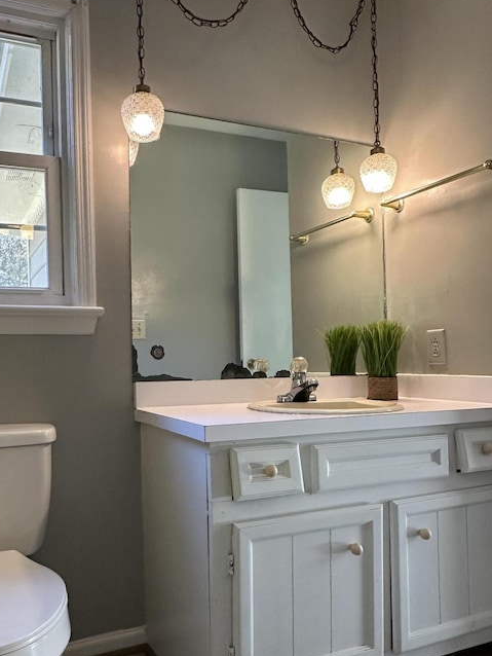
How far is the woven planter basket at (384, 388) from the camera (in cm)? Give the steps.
Endpoints: (367, 388), (398, 388)
Actual size ≈ 10.9 cm
Apparent size = 398 − 367 = 31 px
Focal length ≈ 550 px
Depth = focal length × actual size / apparent size = 550 × 10.9 / 31 = 193.4 cm
